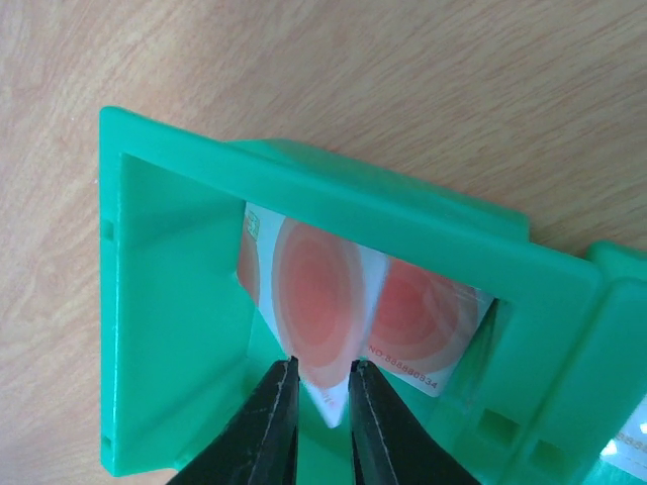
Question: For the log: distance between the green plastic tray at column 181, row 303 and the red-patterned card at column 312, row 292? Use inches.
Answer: Approximately 2.0 inches.

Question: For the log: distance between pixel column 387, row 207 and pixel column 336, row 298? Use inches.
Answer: Approximately 2.5 inches.

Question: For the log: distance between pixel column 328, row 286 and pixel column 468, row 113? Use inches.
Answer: Approximately 3.0 inches.

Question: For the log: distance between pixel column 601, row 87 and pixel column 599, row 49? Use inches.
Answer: Approximately 0.4 inches.

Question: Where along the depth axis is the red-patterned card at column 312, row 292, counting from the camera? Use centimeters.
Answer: About 13.8 centimeters from the camera.

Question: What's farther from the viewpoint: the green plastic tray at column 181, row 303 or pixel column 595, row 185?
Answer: I'd go with the green plastic tray at column 181, row 303.

